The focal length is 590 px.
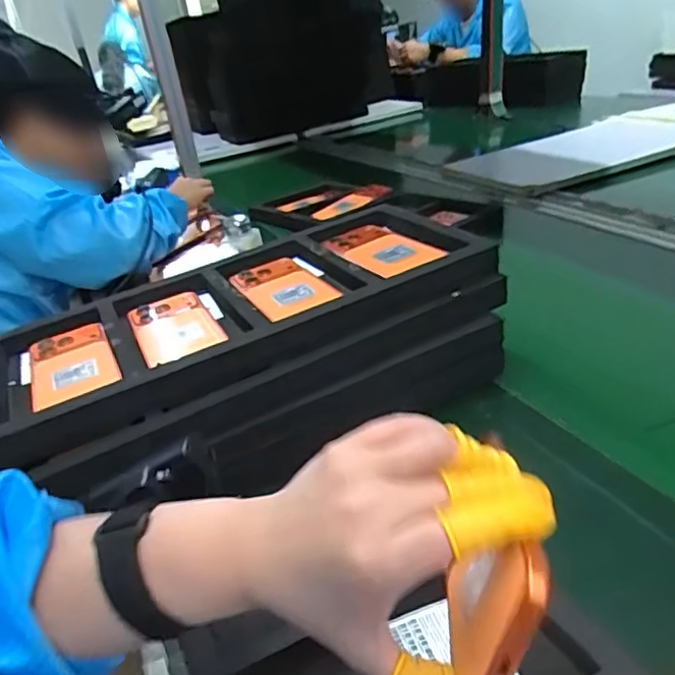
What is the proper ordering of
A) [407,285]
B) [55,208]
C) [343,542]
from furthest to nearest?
[55,208] → [407,285] → [343,542]

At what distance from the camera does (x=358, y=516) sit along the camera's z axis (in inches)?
8.60

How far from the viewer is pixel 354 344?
54.4 centimetres

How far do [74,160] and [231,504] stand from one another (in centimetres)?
99.6

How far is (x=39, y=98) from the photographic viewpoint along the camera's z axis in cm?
100.5

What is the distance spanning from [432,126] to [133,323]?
5.891 ft

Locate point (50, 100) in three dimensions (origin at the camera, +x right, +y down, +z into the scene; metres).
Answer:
(-0.484, -0.390, 1.020)

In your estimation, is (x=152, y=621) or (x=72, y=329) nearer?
(x=152, y=621)

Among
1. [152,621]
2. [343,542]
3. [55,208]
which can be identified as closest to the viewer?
[343,542]

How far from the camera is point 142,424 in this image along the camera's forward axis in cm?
47.6

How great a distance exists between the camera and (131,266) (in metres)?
0.924

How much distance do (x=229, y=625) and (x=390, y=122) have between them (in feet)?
6.712

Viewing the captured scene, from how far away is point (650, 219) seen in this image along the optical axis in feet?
3.162

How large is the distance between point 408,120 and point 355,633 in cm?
213.8

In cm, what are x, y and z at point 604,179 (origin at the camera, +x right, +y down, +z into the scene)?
(52.6, -30.3, 122.1)

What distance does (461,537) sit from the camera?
210mm

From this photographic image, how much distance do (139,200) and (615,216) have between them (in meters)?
0.764

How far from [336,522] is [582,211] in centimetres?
96.3

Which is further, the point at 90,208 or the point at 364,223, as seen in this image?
the point at 90,208

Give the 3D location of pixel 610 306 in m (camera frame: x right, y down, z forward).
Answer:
(0.380, -0.037, 0.840)

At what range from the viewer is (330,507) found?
0.224 meters

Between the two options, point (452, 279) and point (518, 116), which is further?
point (518, 116)

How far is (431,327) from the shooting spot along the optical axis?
566 mm
